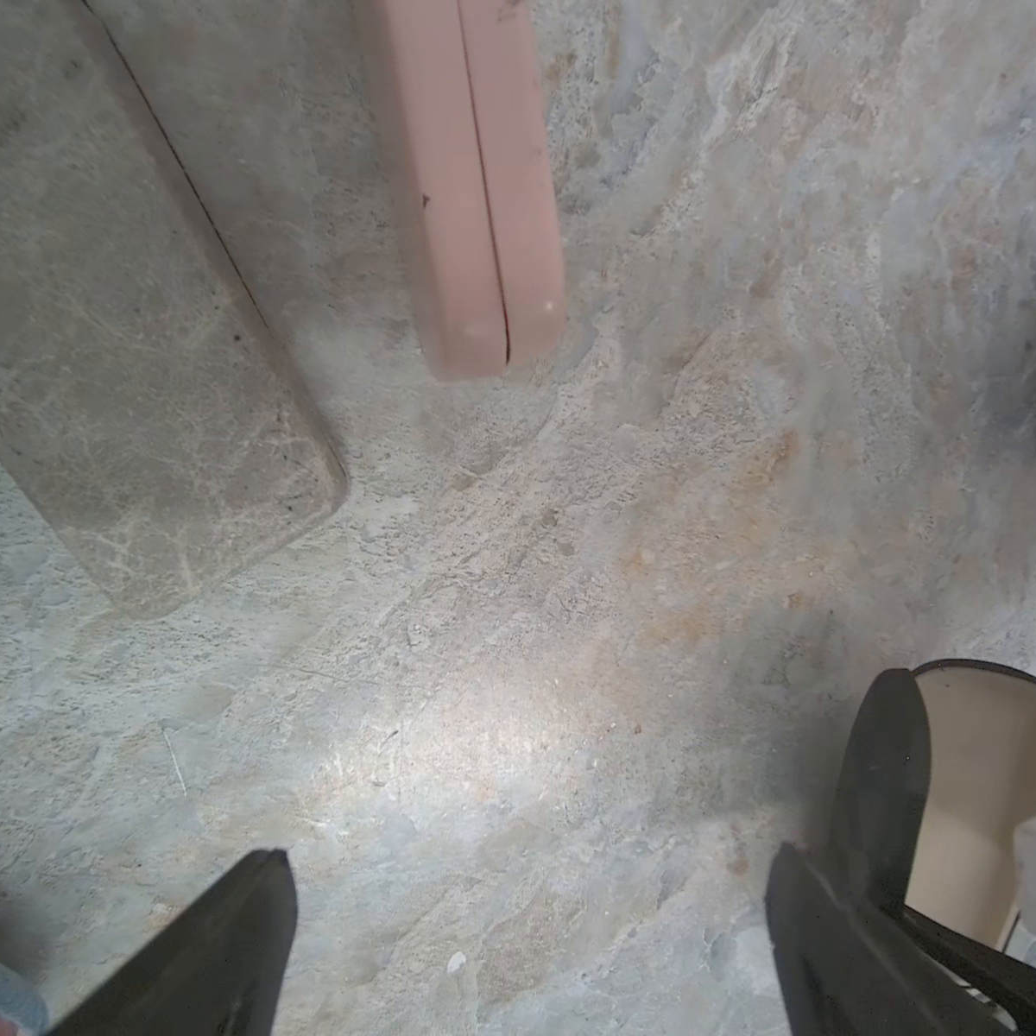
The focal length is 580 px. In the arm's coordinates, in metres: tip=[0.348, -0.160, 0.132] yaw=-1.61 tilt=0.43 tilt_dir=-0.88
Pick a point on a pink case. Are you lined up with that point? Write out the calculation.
Pink case: at (450, 52)
Going straight down, the gripper lands at: (431, 628)
Offset right in the image ≈ -0.002 m
Offset up in the image ≈ 0.133 m
Image right, in the arm's axes = (cos(yaw), sin(yaw)) = (cos(-1.61), sin(-1.61)) = (-0.039, -0.999)
Image up, in the arm's axes = (-sin(yaw), cos(yaw)) = (0.999, -0.039)
Move = offset right × image right + offset up × image up = -0.002 × (-0.039, -0.999) + 0.133 × (0.999, -0.039) = (0.133, -0.003) m
Goal = tip + move = (0.348, -0.160) + (0.133, -0.003) = (0.481, -0.163) m
Distance to move = √(0.133² + (-0.003)²) = 0.133 m
Lined up (within 0.02 m)? 0.133 ≥ 0.02, so no
